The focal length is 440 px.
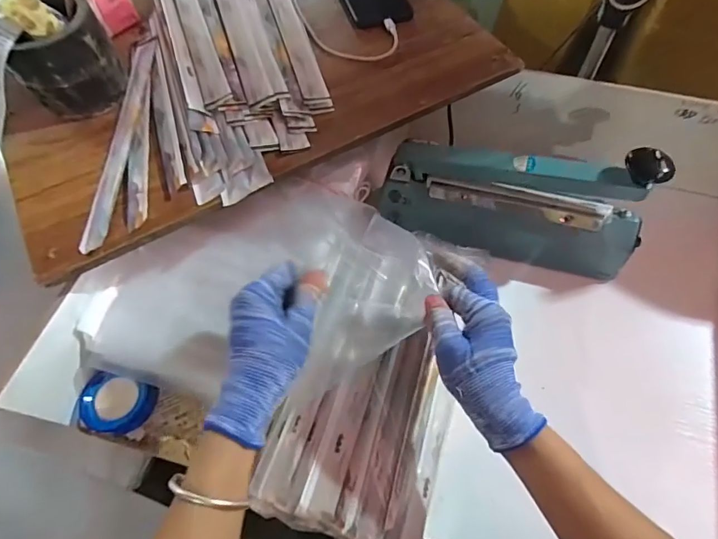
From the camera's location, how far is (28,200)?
441 millimetres

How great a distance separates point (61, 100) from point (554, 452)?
1.838 ft

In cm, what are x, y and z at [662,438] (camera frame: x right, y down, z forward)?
(31.8, 17.7, 45.7)

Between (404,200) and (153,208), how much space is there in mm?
272

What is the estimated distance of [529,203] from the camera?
1.667 ft

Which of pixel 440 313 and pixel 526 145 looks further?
pixel 526 145

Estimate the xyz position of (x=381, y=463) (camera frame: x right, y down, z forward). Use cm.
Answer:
(2.1, 17.5, 40.9)

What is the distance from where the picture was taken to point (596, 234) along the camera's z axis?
1.613 ft

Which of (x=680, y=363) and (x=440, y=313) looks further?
(x=680, y=363)

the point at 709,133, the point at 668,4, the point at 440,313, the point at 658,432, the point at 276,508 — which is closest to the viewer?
the point at 440,313

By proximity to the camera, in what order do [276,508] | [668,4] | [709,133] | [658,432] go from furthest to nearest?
[668,4], [709,133], [658,432], [276,508]

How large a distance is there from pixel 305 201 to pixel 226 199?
10.4 cm

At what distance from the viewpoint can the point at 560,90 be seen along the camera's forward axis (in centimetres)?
53.9

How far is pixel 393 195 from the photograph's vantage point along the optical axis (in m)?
0.531

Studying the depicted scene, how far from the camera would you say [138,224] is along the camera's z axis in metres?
0.411

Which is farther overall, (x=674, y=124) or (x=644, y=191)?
(x=674, y=124)

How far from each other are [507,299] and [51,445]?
0.634 metres

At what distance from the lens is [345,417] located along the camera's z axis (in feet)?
1.404

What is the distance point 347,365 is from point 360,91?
303 mm

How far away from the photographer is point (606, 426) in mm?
466

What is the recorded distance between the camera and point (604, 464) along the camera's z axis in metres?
0.454

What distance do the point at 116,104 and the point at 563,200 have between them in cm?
51.4

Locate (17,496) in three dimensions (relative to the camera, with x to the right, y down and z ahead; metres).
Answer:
(-0.260, 0.173, 0.362)
